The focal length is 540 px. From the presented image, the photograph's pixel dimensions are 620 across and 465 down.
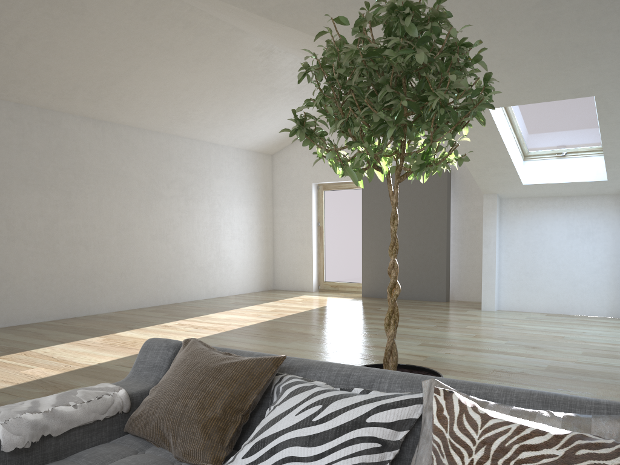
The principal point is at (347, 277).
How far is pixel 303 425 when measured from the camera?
1.49 metres

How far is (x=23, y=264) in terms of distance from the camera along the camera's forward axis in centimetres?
680

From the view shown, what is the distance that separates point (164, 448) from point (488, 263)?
673cm

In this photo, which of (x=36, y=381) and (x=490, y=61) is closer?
(x=36, y=381)

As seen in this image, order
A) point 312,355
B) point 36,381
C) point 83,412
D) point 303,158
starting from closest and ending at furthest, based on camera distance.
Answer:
point 83,412 → point 36,381 → point 312,355 → point 303,158

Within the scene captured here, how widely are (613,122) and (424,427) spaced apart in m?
5.35

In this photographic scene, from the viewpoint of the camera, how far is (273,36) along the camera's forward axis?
20.7 feet

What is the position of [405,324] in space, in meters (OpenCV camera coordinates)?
(0.74, 0.60, 6.79)

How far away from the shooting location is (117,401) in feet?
6.24

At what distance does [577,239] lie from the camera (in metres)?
7.43

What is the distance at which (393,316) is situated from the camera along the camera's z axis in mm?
2131

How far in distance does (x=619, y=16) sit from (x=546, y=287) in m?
4.10

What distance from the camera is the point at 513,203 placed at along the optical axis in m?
7.83

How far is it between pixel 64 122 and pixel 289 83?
3260 mm

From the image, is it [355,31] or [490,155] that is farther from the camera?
[490,155]

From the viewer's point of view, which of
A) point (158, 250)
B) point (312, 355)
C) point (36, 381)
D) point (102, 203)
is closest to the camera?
point (36, 381)

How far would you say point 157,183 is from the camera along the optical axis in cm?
857

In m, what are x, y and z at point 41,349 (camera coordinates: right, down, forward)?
(-3.02, 0.72, 5.31)

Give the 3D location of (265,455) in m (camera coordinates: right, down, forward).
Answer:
(-0.23, 0.49, 1.48)

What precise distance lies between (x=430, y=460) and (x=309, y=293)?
29.7ft

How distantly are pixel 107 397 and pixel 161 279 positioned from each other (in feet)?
23.5

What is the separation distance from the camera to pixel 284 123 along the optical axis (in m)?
9.77

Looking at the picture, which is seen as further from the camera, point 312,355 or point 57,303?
point 57,303
